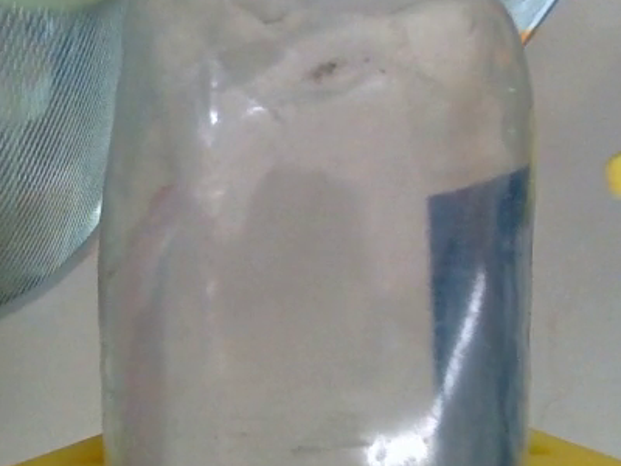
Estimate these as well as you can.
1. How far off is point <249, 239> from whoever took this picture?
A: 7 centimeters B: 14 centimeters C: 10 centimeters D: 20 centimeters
A
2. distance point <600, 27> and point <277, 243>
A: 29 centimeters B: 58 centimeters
B
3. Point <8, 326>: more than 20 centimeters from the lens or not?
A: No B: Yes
B
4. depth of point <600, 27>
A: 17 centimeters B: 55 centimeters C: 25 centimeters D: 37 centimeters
B
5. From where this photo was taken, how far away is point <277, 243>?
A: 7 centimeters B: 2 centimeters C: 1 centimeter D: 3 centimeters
A
